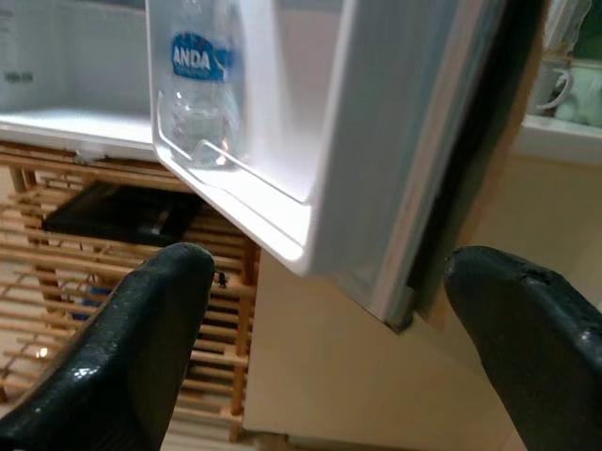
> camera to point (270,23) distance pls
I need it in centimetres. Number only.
34
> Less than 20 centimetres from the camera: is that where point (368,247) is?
nope
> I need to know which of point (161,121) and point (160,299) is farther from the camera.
point (161,121)
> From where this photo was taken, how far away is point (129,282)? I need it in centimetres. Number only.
7
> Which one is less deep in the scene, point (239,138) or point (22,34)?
point (239,138)
